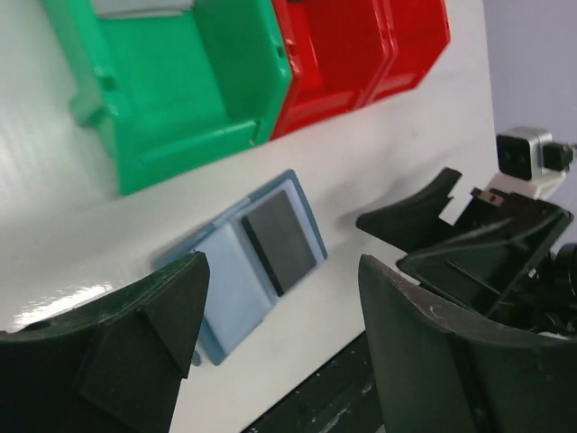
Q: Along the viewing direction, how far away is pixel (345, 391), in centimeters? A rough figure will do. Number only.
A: 40
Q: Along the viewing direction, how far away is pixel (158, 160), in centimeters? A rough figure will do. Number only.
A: 21
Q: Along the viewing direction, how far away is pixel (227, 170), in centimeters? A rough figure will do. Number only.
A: 29
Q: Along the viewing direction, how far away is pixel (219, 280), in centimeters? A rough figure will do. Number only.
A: 28
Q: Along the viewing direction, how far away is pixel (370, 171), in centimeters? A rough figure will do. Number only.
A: 41
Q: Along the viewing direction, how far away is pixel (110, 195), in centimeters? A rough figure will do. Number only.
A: 24
